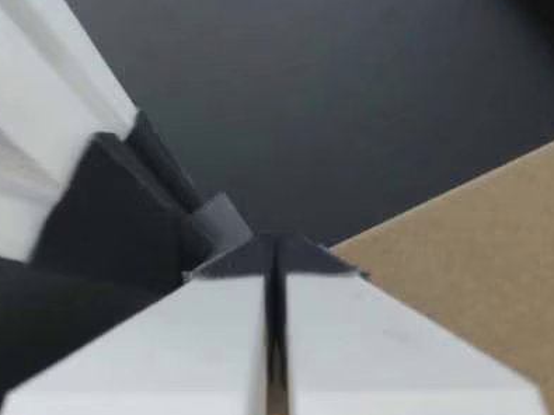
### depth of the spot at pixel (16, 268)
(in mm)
Somewhere near 288 mm.

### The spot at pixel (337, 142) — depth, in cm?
About 31 cm.

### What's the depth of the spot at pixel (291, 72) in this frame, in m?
0.32 m, roughly.

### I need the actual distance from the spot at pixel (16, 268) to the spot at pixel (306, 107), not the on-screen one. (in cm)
Approximately 11 cm.

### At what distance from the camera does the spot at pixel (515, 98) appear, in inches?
Close to 13 in.

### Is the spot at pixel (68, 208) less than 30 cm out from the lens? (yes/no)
yes

